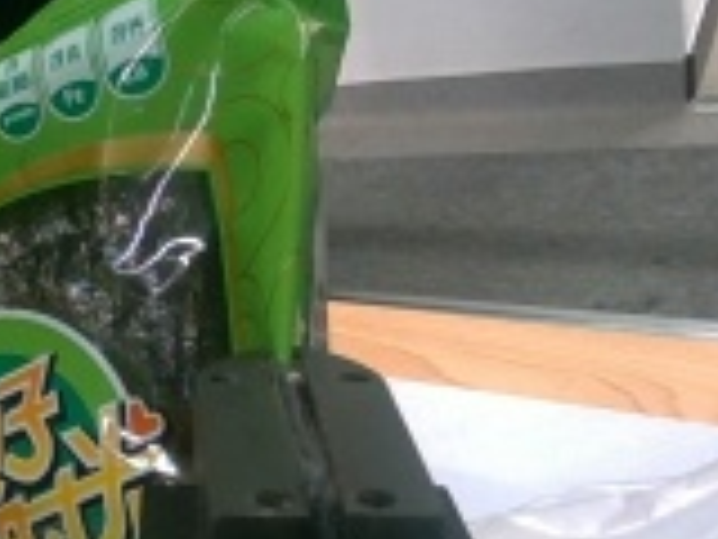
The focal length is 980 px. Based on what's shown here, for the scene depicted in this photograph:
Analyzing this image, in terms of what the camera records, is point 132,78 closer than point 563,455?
Yes

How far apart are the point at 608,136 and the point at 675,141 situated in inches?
4.23

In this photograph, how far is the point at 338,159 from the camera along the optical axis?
1.88 meters

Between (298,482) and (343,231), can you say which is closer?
(298,482)

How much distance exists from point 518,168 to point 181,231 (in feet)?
5.29

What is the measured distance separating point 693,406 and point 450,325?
115 mm

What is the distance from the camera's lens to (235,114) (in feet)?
0.41

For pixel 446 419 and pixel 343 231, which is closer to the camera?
pixel 446 419

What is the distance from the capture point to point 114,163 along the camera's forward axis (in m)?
0.13

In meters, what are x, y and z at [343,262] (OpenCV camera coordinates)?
(-0.032, -0.009, 1.637)

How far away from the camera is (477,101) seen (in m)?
1.89

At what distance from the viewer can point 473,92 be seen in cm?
188.6

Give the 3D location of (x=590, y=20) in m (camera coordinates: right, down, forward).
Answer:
(0.370, -0.406, 1.750)

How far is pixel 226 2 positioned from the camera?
127 millimetres

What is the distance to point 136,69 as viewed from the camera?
0.430 ft

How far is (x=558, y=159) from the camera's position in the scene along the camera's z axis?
170.4cm

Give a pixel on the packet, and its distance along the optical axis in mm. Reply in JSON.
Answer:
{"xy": [15, 446], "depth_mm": 141}
